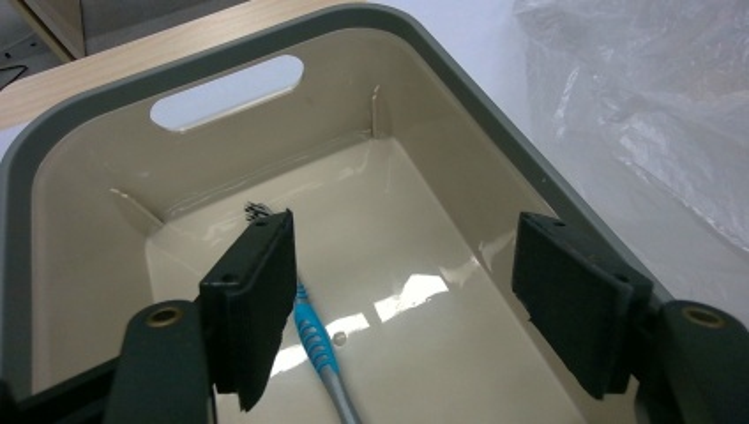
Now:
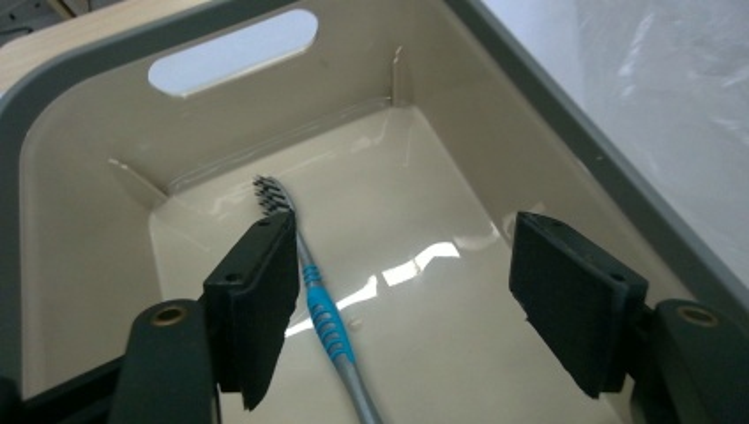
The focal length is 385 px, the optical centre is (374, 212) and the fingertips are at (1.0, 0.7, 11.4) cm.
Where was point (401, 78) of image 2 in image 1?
[380, 113]
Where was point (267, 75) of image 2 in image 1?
[258, 112]
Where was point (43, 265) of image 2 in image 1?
[51, 286]
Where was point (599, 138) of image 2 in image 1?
[543, 164]
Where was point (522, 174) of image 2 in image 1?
[489, 202]
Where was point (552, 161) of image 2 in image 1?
[510, 188]
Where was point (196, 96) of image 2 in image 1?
[193, 130]
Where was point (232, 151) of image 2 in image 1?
[224, 180]
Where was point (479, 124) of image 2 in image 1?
[449, 155]
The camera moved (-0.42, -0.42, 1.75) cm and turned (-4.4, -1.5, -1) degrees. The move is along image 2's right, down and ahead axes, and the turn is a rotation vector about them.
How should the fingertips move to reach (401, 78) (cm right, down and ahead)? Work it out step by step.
Match in image 1: (380, 113)
Lens distortion: small
Without the rotation = (380, 113) rotated by (4.4, 1.5, 1) degrees = (392, 81)
Shift in x = 392 − 401 = -9 px, too small to triangulate
Estimated depth ≈ 22.0 cm
Right of the camera = (x − centre x) × depth ÷ focal length = (401 − 374) × 22.0 ÷ 385 = 1.5 cm
Down from the camera = (y − centre y) × depth ÷ focal length = (78 − 212) × 22.0 ÷ 385 = -7.7 cm
From the fingertips = (right, down, depth) − fingertips = (1.5, -7.7, 22.0) − (1.0, 0.7, 11.4) = (0.5, -8.4, 10.6) cm
If I closed now, would that point be between the fingertips? no
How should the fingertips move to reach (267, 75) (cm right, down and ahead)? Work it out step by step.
Match in image 1: (258, 112)
Lens distortion: small
Without the rotation = (258, 112) rotated by (4.4, 1.5, 1) degrees = (268, 79)
Shift in y = 79 − 75 = 4 px, too small to triangulate
Estimated depth ≈ 20.0 cm
Right of the camera = (x − centre x) × depth ÷ focal length = (267 − 374) × 20.0 ÷ 385 = -5.6 cm
Down from the camera = (y − centre y) × depth ÷ focal length = (75 − 212) × 20.0 ÷ 385 = -7.1 cm
From the fingertips = (right, down, depth) − fingertips = (-5.6, -7.1, 20.0) − (1.0, 0.7, 11.4) = (-6.6, -7.8, 8.6) cm
If I closed now, would that point be between the fingertips? no
